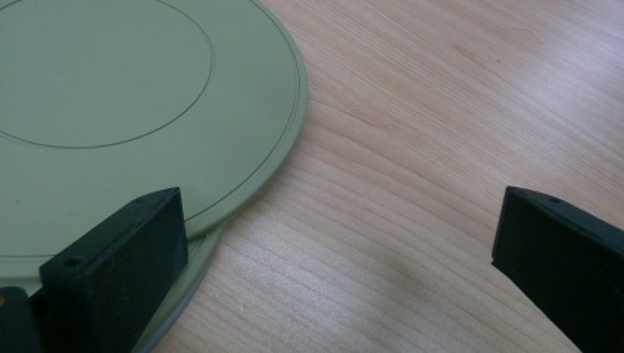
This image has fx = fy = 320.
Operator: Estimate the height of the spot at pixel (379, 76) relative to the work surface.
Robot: 0.0 centimetres
